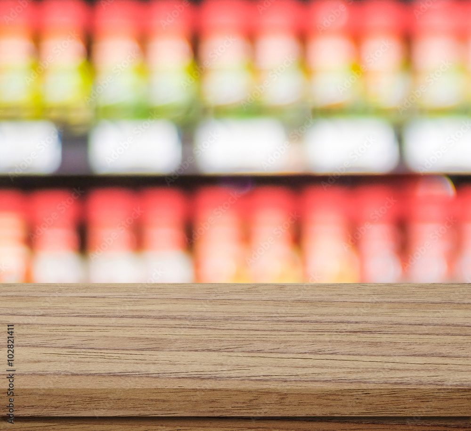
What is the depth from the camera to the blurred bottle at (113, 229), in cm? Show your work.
Edge pixels: (112, 188), (114, 282)
Actual size parallel to the image plane ≈ 7.9 cm
Size in the image = √((114 - 112)² + (282 - 188)²) = 94 px
Focal length ≈ 1500 px
Depth = focal length × actual size / size in the image = 1500 × 7.9 / 94 = 126.1 cm
